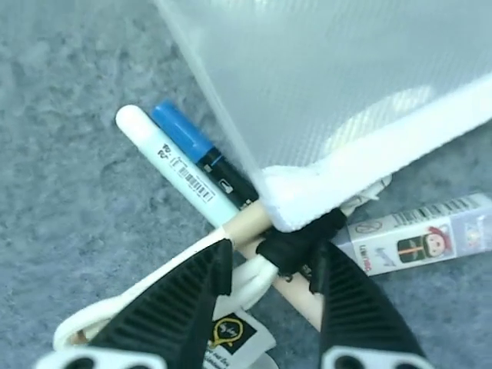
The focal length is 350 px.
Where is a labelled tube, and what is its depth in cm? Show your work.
Location: (419, 231)
Opposite edges: (411, 210), (423, 264)
Apparent size = sqrt((423 - 411)^2 + (264 - 210)^2) = 55 px
Physical size: about 2.0 cm
Depth = focal length * physical size / apparent size = 350 * 2.0 / 55 = 12.7 cm
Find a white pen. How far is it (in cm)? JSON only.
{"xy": [166, 157], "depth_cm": 13.1}
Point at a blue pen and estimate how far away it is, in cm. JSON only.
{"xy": [191, 147], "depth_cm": 13.0}
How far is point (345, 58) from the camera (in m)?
0.121
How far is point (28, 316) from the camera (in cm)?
17.9
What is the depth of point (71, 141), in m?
0.144
